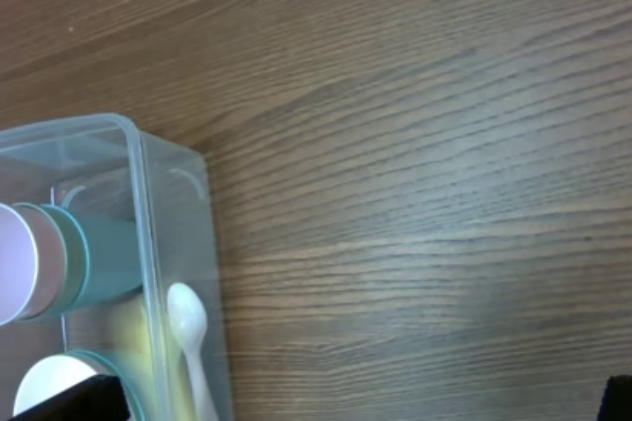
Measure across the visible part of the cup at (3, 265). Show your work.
Actual span ≈ 7.2 cm
Edges: (3, 205), (3, 324)
Apparent span = 324 − 205 = 119 px
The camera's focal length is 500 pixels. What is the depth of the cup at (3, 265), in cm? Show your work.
Depth = focal length × actual span ÷ apparent span = 500 × 7.2 ÷ 119 = 30.3 cm
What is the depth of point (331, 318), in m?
0.371
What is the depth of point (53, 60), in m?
0.447
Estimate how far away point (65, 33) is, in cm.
44.4
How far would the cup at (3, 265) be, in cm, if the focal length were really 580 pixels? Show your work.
Depth = focal length × actual span ÷ apparent span = 580 × 7.2 ÷ 119 = 35.1 cm
